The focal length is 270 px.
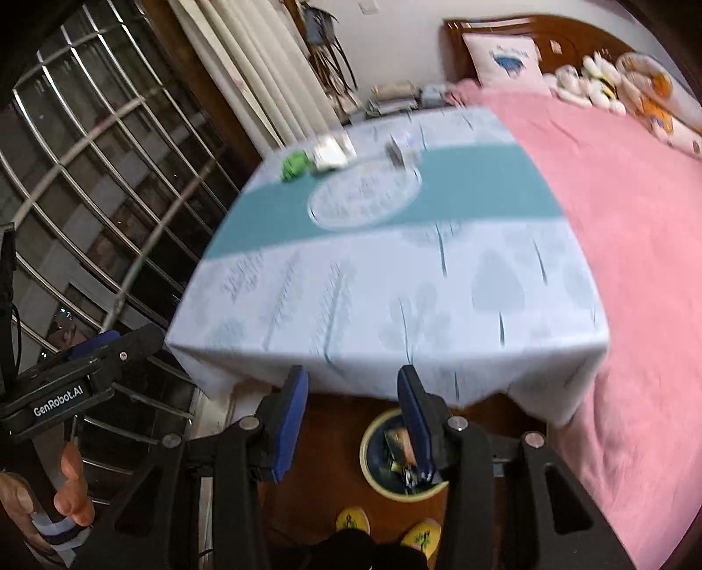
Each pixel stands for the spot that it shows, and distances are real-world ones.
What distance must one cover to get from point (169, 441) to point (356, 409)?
89.4 centimetres

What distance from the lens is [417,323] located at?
0.269 metres

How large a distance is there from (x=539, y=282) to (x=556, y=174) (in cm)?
49.0

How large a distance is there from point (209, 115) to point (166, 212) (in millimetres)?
439

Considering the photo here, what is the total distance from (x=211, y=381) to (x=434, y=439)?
549 mm

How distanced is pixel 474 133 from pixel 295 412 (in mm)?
591

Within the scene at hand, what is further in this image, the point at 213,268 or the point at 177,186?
the point at 177,186

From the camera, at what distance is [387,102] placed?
1057mm

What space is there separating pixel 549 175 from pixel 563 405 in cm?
53.9

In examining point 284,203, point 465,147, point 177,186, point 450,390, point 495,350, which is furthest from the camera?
point 177,186

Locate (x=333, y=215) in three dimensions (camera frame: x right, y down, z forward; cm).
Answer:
(-3.1, -14.0, 41.9)

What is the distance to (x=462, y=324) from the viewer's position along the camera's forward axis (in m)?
0.250

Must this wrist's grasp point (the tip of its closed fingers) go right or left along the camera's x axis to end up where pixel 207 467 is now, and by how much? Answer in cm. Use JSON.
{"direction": "left", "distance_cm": 4.7}

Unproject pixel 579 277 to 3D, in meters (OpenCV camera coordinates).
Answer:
(0.255, -0.027, 0.220)

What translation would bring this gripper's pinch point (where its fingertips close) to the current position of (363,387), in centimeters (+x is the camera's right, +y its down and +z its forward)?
(1.5, 8.4, 23.2)

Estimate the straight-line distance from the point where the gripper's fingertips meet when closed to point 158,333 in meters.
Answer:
0.129

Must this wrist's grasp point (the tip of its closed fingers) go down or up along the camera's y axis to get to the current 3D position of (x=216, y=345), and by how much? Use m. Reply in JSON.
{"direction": "down", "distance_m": 0.028}

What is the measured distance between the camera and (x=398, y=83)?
1.079 m

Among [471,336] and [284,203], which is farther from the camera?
[284,203]

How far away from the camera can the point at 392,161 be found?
45.6 centimetres

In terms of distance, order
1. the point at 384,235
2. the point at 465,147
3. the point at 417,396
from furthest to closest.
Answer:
the point at 465,147
the point at 384,235
the point at 417,396

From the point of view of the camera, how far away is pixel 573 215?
40.4 cm

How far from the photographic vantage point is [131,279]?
0.536 meters

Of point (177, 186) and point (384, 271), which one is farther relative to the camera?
point (177, 186)

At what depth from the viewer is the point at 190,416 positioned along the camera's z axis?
2.244 ft

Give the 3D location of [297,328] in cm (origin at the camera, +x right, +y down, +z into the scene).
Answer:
(-6.7, 3.2, 32.0)

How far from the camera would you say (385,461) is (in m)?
0.672
